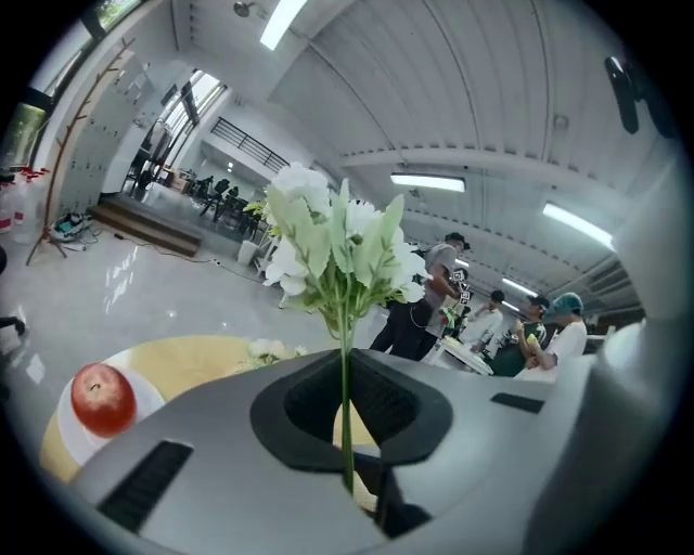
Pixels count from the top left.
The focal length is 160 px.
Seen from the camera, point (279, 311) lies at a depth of 1.96 m.
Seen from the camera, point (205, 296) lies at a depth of 1.36 m.
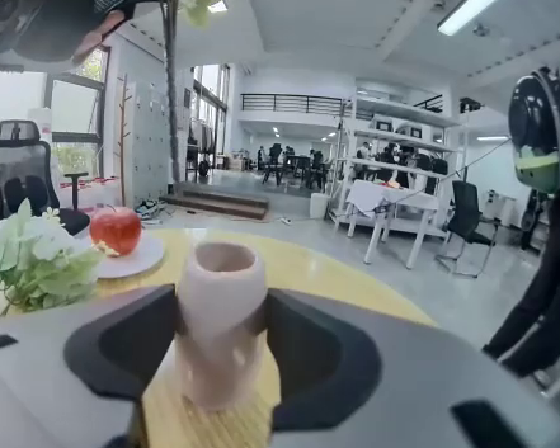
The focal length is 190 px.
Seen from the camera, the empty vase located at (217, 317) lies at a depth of 0.08 m.
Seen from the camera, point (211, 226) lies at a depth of 2.26 m.
